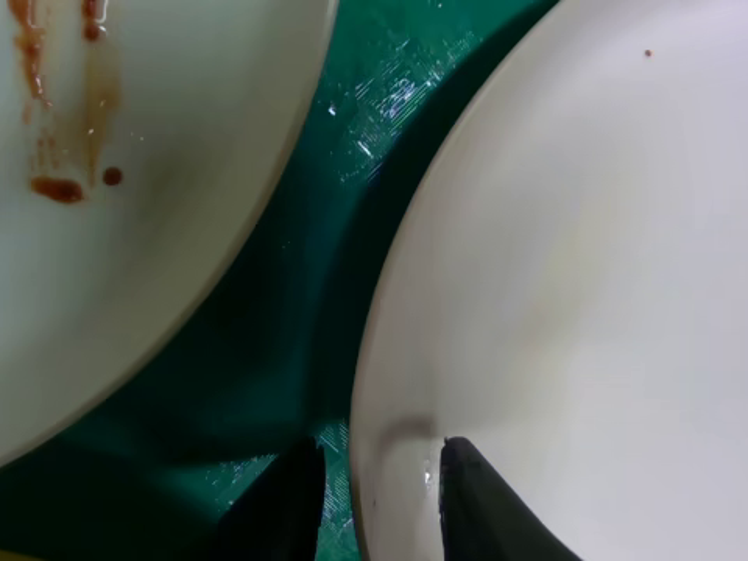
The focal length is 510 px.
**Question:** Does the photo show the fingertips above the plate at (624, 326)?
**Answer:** no

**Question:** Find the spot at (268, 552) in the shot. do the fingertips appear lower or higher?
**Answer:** higher

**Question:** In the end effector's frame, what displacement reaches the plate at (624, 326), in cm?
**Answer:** right by 5.8 cm, up by 1.0 cm, forward by 3.2 cm

